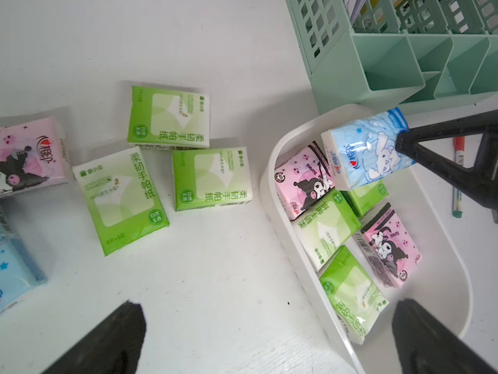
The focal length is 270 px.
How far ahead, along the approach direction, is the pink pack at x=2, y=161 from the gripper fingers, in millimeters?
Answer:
Depth-wise, along the approach, the pink pack at x=2, y=161 lies in front of the fingers by 120 mm.
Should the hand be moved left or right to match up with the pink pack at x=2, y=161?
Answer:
The side of the gripper that the pink pack at x=2, y=161 is on is the left.
